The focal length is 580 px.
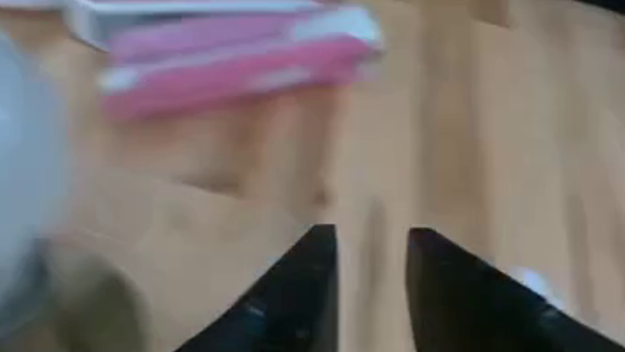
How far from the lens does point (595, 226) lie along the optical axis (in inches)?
13.25

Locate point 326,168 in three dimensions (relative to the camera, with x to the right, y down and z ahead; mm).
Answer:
(8, -5, 314)

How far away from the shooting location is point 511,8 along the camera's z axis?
469 mm

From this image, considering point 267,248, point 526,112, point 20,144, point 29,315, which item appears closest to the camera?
point 20,144

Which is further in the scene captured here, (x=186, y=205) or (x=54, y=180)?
(x=186, y=205)

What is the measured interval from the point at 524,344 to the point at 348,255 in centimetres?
22.0

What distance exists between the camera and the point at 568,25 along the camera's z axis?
1.551ft

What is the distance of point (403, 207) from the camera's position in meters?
0.310

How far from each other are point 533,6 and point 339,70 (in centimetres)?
22.9

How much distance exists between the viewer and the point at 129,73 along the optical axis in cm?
28.4

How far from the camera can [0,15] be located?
326mm

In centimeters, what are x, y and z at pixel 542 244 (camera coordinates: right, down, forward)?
(12.5, 3.7, 31.8)

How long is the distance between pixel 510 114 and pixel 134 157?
241mm

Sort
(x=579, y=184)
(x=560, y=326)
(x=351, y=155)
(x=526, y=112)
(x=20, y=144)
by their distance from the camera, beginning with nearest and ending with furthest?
(x=560, y=326) → (x=20, y=144) → (x=351, y=155) → (x=579, y=184) → (x=526, y=112)

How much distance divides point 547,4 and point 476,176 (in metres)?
0.235

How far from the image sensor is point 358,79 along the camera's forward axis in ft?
1.193

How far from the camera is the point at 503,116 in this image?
378 mm

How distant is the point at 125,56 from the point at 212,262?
11.7 centimetres

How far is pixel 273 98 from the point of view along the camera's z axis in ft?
1.105

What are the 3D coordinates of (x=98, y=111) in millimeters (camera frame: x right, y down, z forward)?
(-113, -34, 300)

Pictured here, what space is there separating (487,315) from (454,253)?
2.3 centimetres

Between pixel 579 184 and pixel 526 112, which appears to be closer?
pixel 579 184

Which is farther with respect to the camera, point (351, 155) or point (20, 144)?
point (351, 155)
